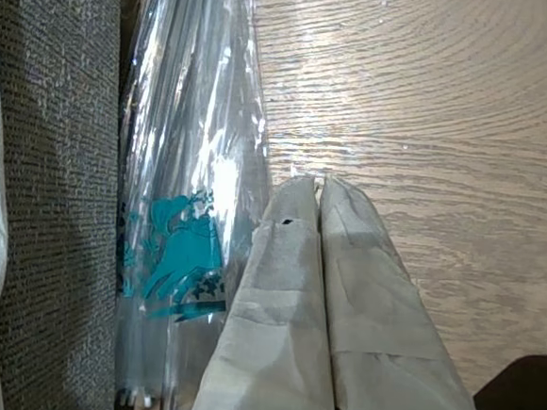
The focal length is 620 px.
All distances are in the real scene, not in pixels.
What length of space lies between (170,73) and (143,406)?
12.21 inches

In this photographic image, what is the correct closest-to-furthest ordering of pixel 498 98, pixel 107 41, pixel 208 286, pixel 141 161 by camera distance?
pixel 107 41 < pixel 208 286 < pixel 141 161 < pixel 498 98

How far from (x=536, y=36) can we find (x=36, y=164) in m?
0.471

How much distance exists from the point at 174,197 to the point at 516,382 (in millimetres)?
364

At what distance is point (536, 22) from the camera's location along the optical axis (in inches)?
22.56

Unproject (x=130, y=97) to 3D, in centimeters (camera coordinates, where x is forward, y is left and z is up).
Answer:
(53.2, 12.5, 9.3)

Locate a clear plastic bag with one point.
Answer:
(188, 159)

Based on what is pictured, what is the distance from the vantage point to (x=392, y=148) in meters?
0.575

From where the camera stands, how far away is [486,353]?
57.6 centimetres

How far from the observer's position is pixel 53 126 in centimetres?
32.0

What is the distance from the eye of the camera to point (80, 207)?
366mm

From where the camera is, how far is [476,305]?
575mm

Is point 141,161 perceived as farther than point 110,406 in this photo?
Yes

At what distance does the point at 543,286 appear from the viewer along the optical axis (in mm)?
575

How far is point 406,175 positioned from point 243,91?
17.0 centimetres

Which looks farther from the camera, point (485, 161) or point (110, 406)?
point (485, 161)

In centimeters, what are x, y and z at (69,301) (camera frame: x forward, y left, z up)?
(34.7, 11.8, -5.6)

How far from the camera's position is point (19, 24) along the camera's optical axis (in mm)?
277

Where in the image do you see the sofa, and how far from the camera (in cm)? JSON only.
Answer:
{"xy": [56, 159], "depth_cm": 32.3}
